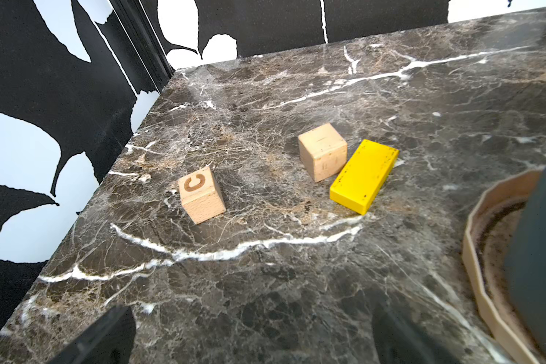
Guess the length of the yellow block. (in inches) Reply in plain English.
Along its longest axis, the yellow block measures 2.3 in.
